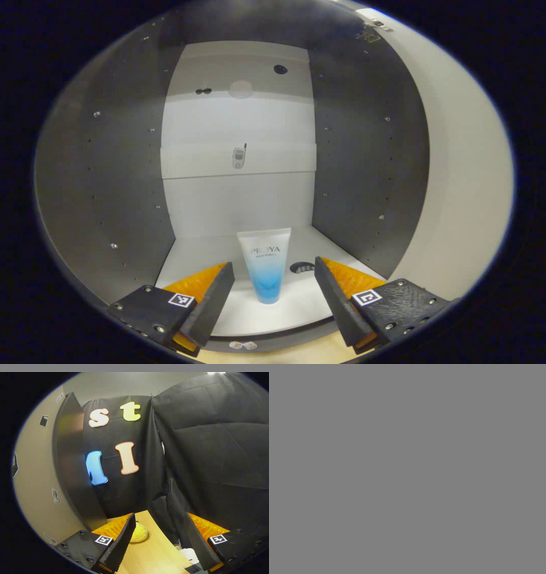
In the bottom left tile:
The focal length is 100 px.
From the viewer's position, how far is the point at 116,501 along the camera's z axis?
2.792ft

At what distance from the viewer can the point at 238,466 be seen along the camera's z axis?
272 mm

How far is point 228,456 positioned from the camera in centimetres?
31.6

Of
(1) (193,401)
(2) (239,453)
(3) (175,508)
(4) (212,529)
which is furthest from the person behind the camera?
(3) (175,508)

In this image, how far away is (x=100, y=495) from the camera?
80.1 cm

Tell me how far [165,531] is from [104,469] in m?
0.965

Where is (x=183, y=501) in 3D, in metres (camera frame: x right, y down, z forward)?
(0.410, 0.287, 0.737)

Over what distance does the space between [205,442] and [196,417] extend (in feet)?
0.651

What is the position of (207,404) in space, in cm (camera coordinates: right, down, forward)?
(38.9, -47.3, 32.0)

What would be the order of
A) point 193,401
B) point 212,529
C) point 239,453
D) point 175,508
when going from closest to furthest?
1. point 212,529
2. point 239,453
3. point 193,401
4. point 175,508

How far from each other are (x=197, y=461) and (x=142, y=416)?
724mm

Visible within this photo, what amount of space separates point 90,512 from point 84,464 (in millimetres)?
296

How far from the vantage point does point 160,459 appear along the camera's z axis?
0.846m

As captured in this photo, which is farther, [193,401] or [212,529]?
[193,401]

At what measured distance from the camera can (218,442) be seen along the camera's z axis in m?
0.349

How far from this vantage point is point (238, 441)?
0.790ft

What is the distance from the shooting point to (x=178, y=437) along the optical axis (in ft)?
1.988

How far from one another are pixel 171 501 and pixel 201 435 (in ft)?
2.228

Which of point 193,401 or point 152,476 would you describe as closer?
point 193,401

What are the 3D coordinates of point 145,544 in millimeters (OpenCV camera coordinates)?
(29, 491, 457)

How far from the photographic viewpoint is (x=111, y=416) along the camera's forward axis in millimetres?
775

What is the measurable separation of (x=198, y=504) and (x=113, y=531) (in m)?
0.702

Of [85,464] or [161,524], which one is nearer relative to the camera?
[85,464]
